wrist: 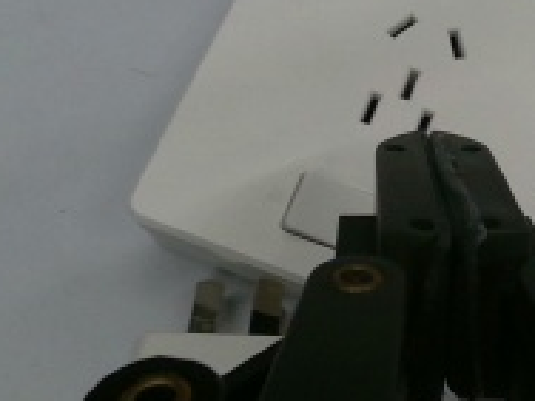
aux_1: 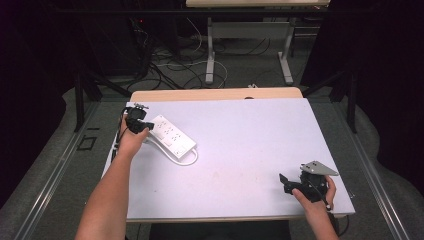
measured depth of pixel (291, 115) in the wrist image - 0.141m
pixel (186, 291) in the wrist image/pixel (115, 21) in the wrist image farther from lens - Pixel (115, 21) in the wrist image
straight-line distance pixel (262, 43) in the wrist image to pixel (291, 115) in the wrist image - 0.020m
